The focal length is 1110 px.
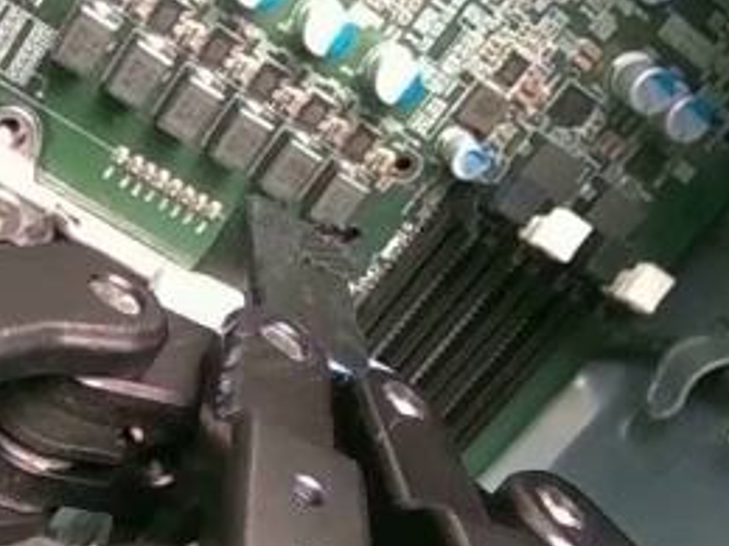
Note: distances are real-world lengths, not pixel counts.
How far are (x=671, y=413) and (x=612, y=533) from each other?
3.34 inches

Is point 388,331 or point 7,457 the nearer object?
point 7,457

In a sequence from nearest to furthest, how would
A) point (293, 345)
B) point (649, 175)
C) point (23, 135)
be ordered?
point (293, 345) < point (23, 135) < point (649, 175)

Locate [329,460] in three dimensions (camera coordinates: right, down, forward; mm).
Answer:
(-3, 17, 101)

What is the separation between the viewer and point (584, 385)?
0.762 feet

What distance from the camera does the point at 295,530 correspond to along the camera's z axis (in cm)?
8.7

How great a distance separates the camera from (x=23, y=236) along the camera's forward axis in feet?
0.63

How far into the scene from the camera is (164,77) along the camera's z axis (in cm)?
18.5

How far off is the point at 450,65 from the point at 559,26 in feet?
0.06

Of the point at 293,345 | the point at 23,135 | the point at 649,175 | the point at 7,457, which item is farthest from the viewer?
the point at 649,175

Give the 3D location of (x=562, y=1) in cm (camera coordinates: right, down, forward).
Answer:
(3.3, -4.6, 19.6)

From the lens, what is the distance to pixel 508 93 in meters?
0.20

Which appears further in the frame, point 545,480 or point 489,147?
point 489,147

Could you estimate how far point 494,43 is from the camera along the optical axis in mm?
197

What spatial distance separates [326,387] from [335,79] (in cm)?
8.5

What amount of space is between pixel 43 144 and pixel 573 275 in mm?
96

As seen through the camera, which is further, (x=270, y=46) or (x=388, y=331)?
(x=388, y=331)

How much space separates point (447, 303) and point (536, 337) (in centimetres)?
2.1

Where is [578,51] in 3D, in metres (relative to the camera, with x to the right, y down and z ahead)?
(0.036, -0.038, 0.200)

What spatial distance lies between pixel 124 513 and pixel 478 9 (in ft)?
0.38

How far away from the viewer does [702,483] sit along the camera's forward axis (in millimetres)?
198

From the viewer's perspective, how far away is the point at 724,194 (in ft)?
0.72

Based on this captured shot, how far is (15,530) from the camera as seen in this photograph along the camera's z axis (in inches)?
4.18
